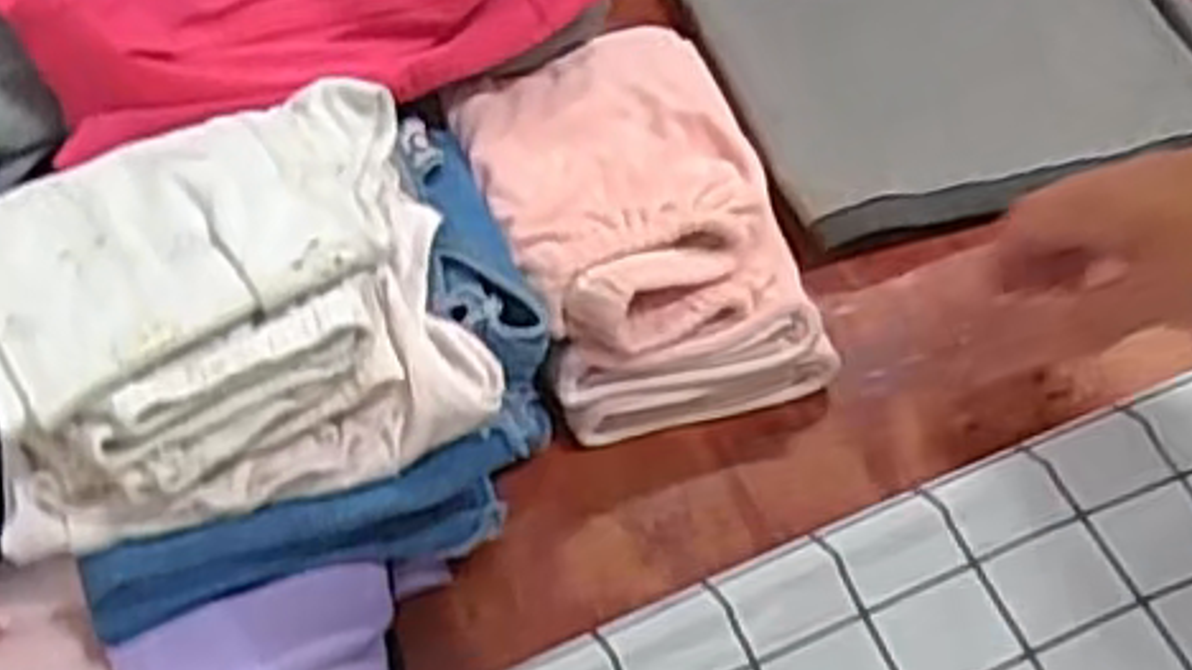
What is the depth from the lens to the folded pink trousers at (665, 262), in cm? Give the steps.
Edge pixels: (591, 38), (734, 418)
Actual size parallel to the image plane ≈ 17.3 cm
Size in the image = √((734 - 591)² + (418 - 38)²) = 406 px
Focal length ≈ 1440 px
Depth = focal length × actual size / size in the image = 1440 × 17.3 / 406 = 61.4 cm
